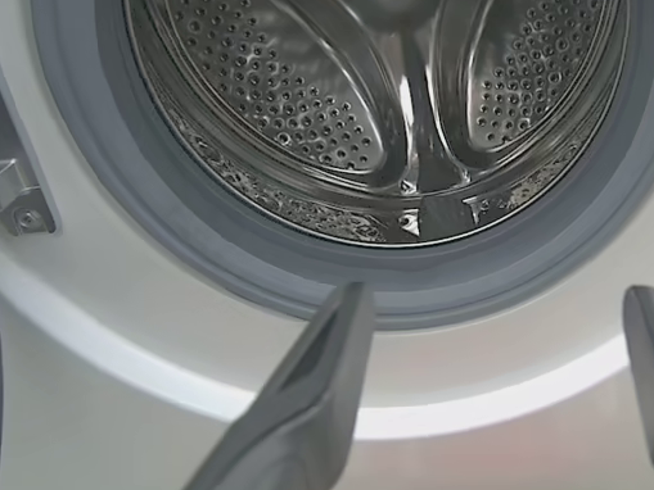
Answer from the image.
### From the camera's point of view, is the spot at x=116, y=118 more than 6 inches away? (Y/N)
Y.

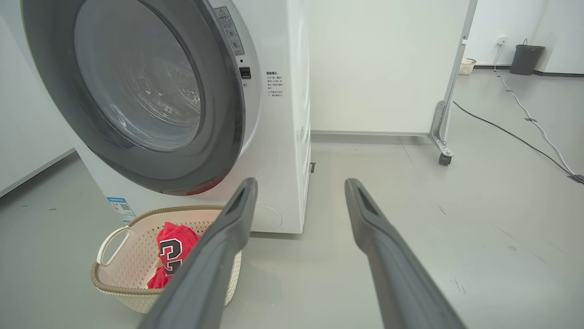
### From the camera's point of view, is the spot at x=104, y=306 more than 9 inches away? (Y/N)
Y.

